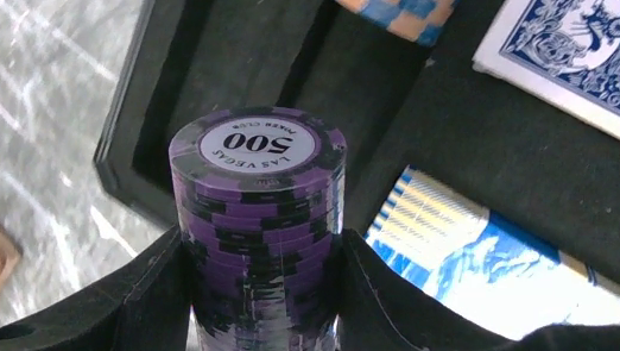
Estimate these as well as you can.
- What's the extra depth of point (115, 27) beyond point (451, 244)? Give it in inches. Roughly is fine. Digits only.
= 4
- closest to cam between point (33, 306) and point (165, 298)?
= point (165, 298)
- What's the as-the-crow-flies distance from point (451, 244) to point (165, 298)? Give it in inches. Roughly is fine. Digits only.
= 4
- Between point (542, 290) and point (274, 229), what's closest to the camera?
= point (274, 229)
